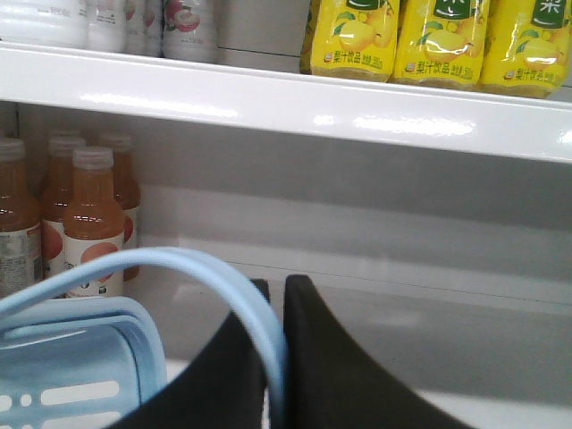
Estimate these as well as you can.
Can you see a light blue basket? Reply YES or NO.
YES
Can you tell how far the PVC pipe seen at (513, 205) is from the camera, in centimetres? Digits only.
Not in this picture
